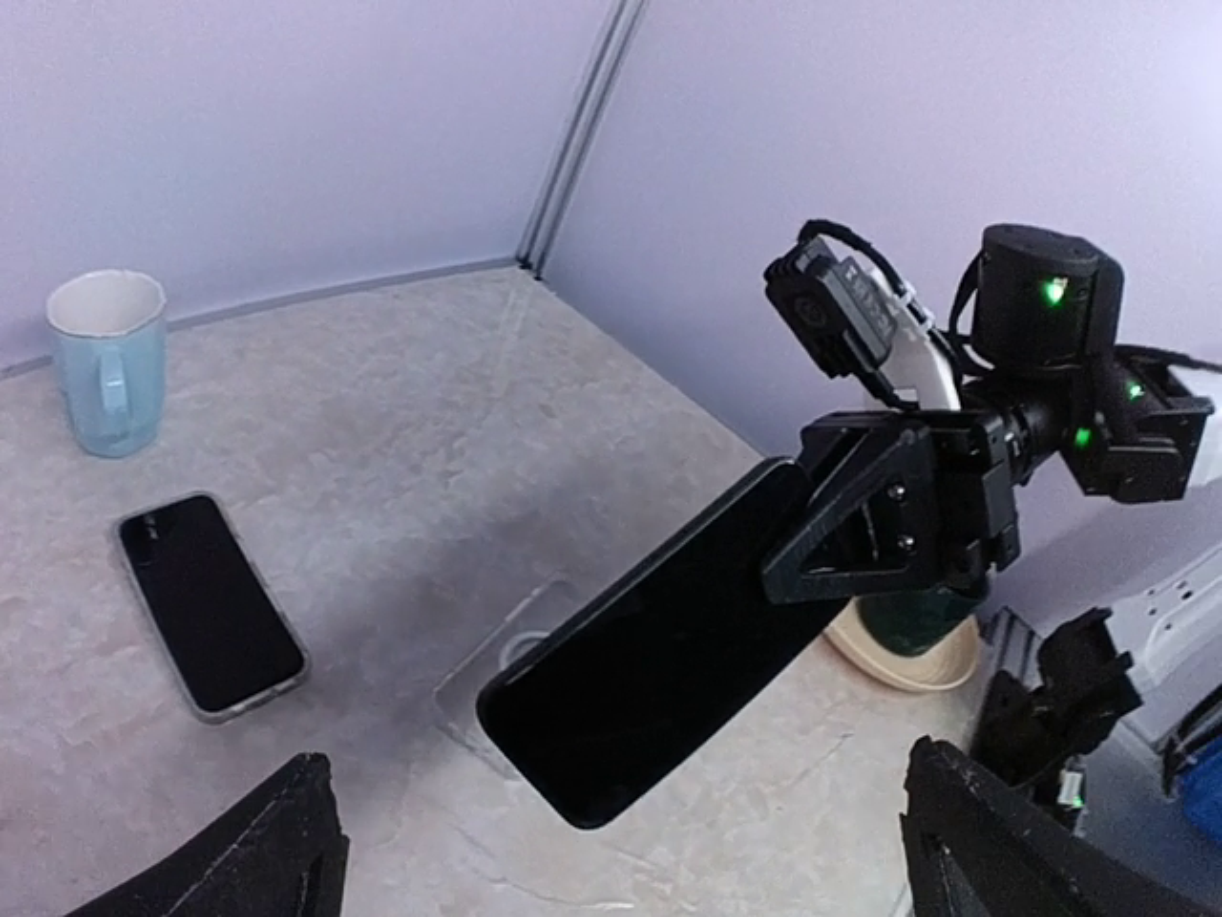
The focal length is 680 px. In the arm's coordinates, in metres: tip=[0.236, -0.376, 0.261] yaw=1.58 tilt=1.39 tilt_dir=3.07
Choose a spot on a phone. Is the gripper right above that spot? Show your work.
Phone: pixel (235, 654)
Going straight down, the gripper lands: below the picture
Offset right in the picture ≈ -0.127 m
Offset up in the picture ≈ 0.146 m
Picture right, in the arm's axes = (cos(yaw), sin(yaw)) = (cos(1.58), sin(1.58)) = (-0.009, 1.000)
Picture up, in the arm's axes = (-sin(yaw), cos(yaw)) = (-1.000, -0.009)
Move = offset right × picture right + offset up × picture up = -0.127 × (-0.009, 1.000) + 0.146 × (-1.000, -0.009) = (-0.145, -0.128) m
New position = tip + move = (0.236, -0.376) + (-0.145, -0.128) = (0.091, -0.504) m
Distance to move = √((-0.145)² + (-0.128)²) = 0.193 m
Lined up (within 0.02 m)? 0.193 ≥ 0.02, so no
